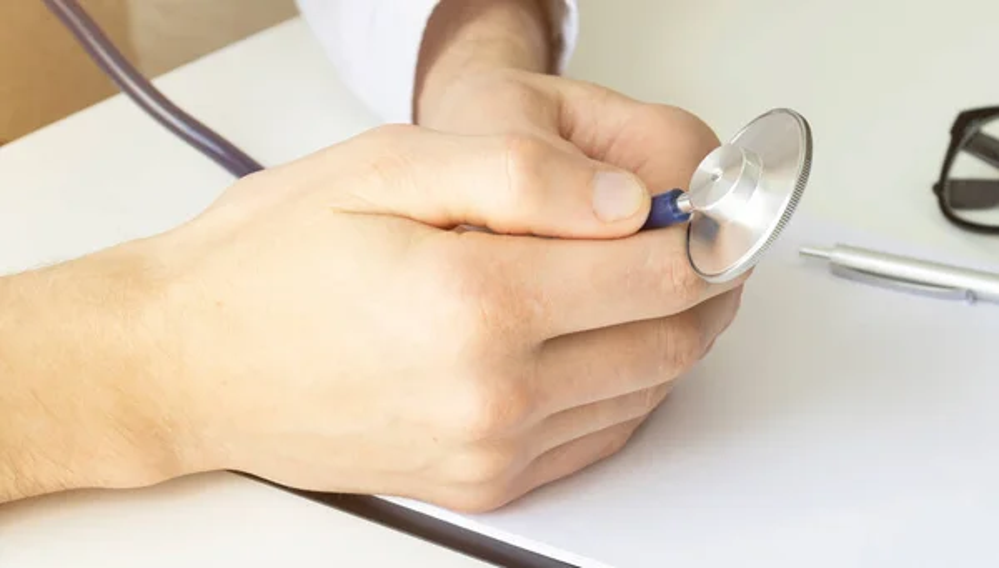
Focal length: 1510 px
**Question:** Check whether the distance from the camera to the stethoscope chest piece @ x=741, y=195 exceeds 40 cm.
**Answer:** No

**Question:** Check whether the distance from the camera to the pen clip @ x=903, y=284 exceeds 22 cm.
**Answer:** Yes

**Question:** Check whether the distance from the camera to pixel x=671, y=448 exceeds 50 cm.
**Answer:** No

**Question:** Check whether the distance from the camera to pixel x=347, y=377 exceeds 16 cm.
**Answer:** Yes

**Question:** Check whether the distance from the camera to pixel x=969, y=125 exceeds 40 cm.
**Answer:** Yes

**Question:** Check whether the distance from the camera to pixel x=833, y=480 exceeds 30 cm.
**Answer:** Yes

